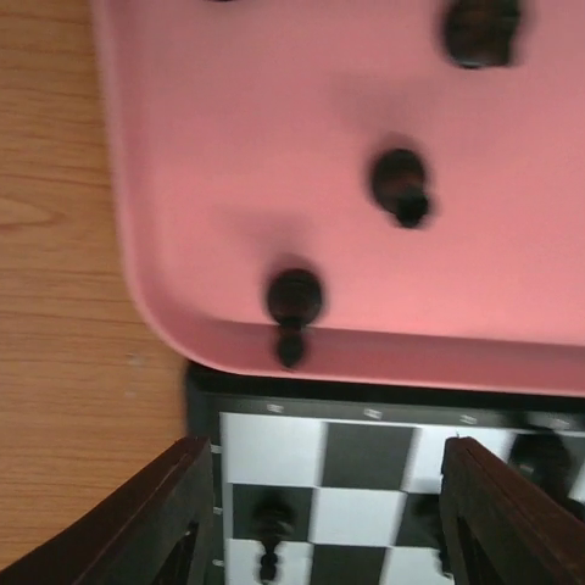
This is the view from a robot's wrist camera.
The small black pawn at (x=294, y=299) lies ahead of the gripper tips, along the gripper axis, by five centimetres.
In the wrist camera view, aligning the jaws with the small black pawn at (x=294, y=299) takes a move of one centimetre left and one centimetre up.
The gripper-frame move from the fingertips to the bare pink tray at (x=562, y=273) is seven centimetres right, two centimetres up and seven centimetres forward.
